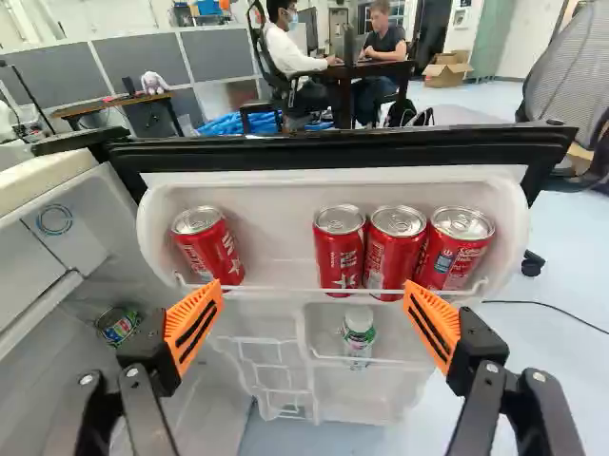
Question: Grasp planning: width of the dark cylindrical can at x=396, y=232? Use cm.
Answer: 5.2 centimeters

